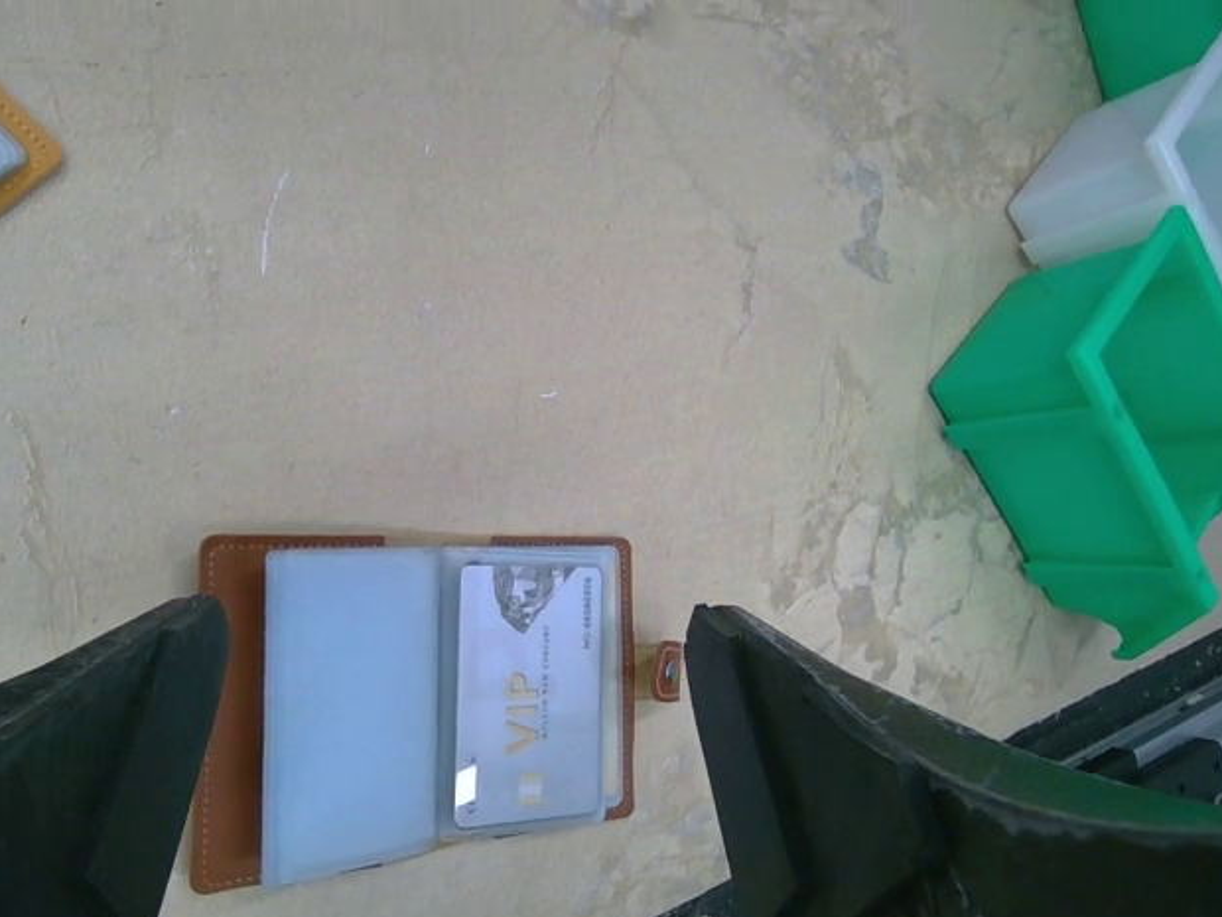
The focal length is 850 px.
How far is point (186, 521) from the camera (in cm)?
25.9
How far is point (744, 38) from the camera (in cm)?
38.1
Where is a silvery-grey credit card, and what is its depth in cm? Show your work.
Position in the image: (531, 606)
Endpoints: (527, 822), (530, 565)
Apparent size = √((530 − 527)² + (822 − 565)²) = 257 px
True size ≈ 8.7 cm
Distance = focal length × true size / apparent size = 850 × 8.7 / 257 = 28.8 cm
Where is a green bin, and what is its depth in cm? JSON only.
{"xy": [1116, 423], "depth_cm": 34.9}
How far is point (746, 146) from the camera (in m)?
0.38
